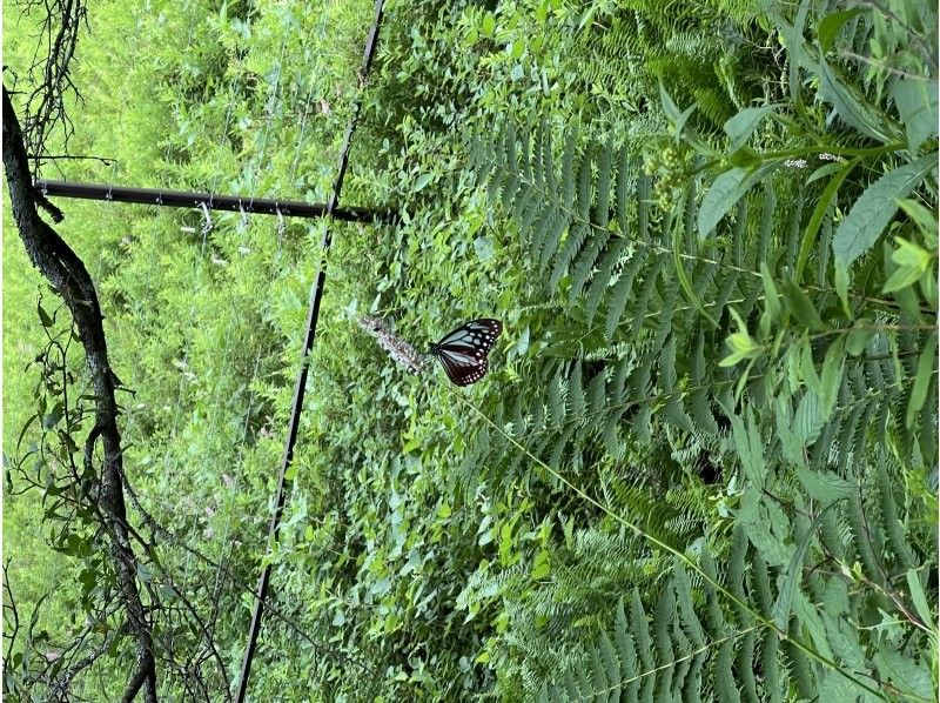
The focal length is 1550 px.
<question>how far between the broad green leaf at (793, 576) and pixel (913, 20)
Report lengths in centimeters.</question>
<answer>34.8 cm.</answer>
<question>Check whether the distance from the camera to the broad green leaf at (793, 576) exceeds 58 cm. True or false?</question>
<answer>True.</answer>
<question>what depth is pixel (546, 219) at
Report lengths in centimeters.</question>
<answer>117.4 cm.</answer>
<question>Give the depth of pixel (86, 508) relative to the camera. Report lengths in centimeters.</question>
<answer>121.8 cm.</answer>
